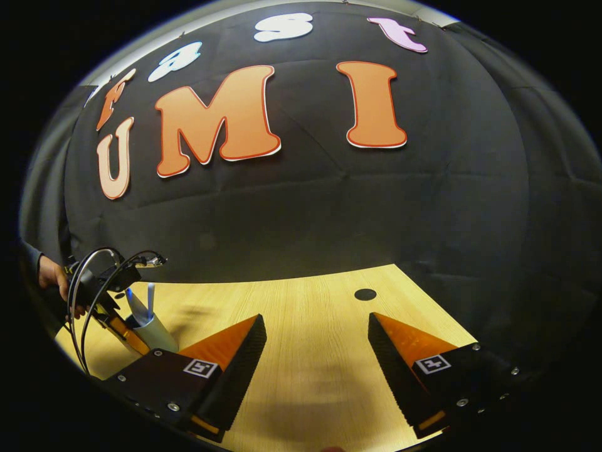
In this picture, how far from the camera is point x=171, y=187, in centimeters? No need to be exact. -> It's 47 centimeters away.
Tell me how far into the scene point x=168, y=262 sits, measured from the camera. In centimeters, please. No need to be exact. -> Approximately 56 centimeters.
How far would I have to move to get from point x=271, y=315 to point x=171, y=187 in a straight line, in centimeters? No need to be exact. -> Roughly 45 centimeters in a straight line.
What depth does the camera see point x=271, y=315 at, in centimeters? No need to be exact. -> Roughly 37 centimeters from the viewpoint.
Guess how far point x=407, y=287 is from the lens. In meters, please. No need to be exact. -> 0.39 meters or so.
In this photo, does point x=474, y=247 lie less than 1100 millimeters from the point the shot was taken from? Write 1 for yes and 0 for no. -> 1
